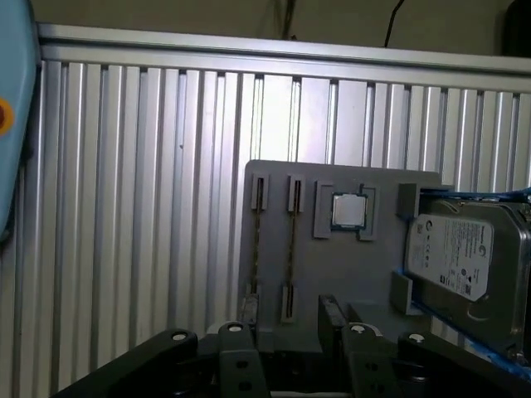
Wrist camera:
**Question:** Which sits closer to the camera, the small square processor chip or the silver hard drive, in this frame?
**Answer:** the silver hard drive

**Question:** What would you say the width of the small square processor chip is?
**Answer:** 3.4 cm

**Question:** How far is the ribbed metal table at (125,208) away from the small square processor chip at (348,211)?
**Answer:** 22.9 cm

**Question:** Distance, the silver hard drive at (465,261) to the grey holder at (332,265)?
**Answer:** 12.6 cm

